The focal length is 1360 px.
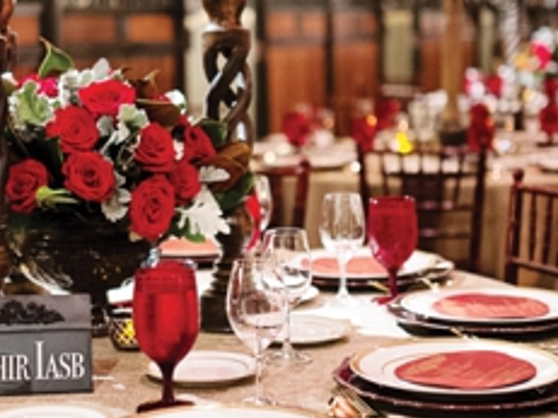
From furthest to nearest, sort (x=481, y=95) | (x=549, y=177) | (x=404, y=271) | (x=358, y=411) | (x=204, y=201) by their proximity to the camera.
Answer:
(x=481, y=95) > (x=549, y=177) > (x=404, y=271) > (x=204, y=201) > (x=358, y=411)

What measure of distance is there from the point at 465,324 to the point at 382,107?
450 centimetres

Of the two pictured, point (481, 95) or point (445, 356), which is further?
point (481, 95)

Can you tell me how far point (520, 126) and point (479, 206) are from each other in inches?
119

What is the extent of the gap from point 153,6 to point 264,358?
174 inches

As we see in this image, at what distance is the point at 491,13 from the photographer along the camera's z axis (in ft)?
50.4

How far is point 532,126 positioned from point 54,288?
5.32 meters

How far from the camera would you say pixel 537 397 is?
1858mm

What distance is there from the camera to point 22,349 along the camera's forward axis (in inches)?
75.0

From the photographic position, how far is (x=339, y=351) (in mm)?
2186

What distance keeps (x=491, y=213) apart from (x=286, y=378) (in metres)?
2.54

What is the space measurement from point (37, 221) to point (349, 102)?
5332 millimetres

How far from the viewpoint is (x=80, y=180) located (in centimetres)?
203

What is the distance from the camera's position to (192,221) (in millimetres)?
2157

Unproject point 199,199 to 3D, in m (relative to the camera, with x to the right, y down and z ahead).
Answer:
(-0.13, -0.02, 2.17)

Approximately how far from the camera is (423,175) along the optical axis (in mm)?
4247

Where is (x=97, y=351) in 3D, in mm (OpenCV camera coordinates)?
(-292, 230, 2179)

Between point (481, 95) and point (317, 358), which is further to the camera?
point (481, 95)

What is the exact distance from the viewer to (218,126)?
2.28 m

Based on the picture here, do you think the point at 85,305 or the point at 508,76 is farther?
the point at 508,76

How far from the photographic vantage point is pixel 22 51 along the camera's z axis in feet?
17.3

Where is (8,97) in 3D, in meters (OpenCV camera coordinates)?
(-0.43, -0.18, 2.15)

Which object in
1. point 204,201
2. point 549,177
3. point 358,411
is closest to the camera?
point 358,411
